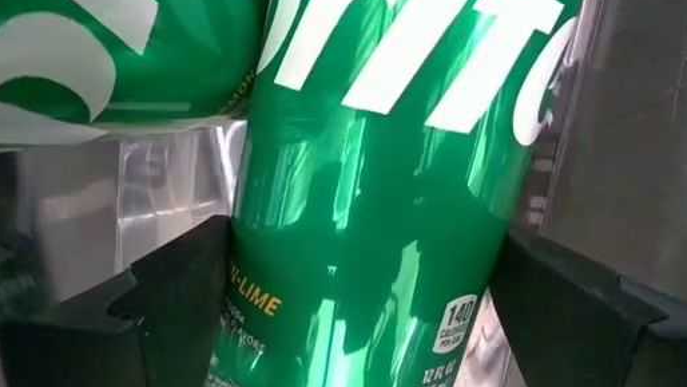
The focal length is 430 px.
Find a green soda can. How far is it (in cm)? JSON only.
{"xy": [384, 186], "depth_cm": 7.7}
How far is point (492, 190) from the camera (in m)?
0.080
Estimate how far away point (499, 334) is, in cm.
13.3
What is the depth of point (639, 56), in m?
0.112
